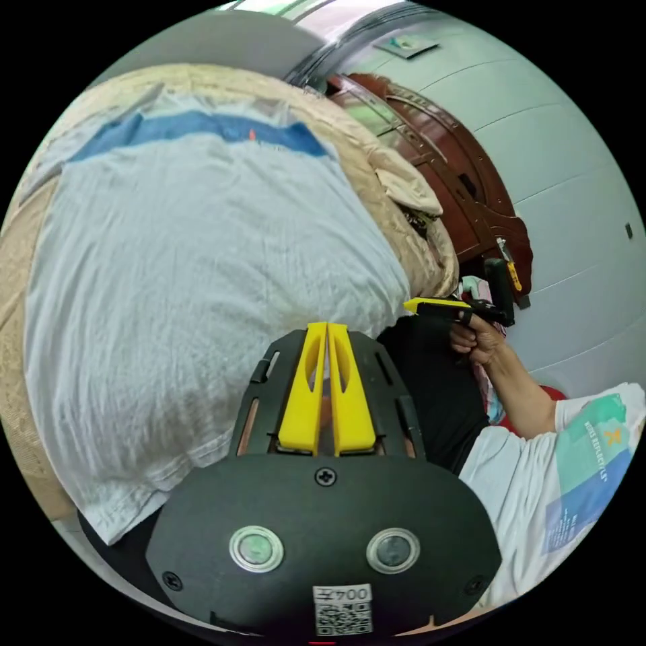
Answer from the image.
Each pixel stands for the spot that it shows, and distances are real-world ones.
Q1. Between point (458, 183) and point (216, 292), what's the distance?
A1. 1.676m.

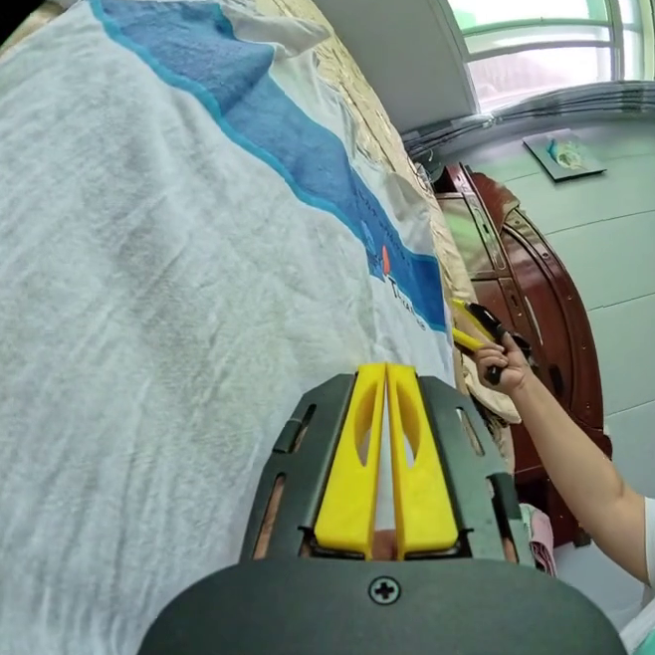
Q2. Between point (562, 188) and point (263, 155), what's the distance?
A2. 2.849m.

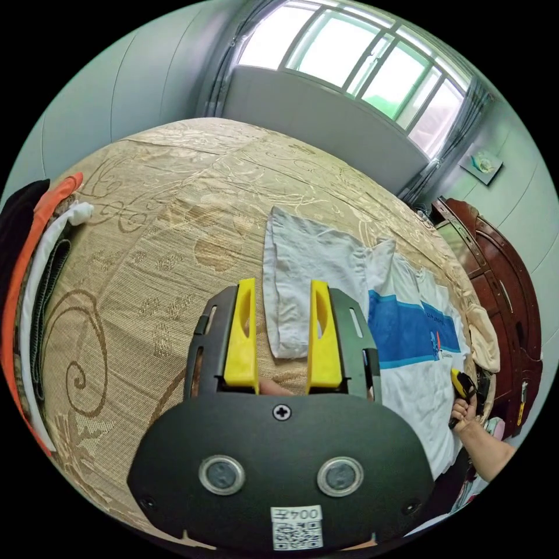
Q3. Between point (222, 160) and point (231, 254), what's the distance?
A3. 0.479m.

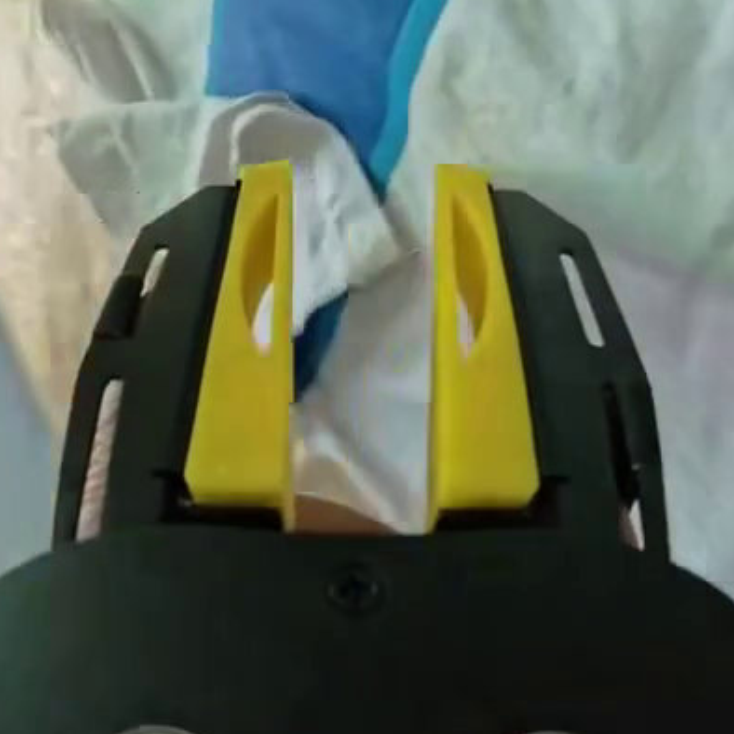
Q4. Between point (446, 97) and point (429, 118), what's the distance?
A4. 0.015m.

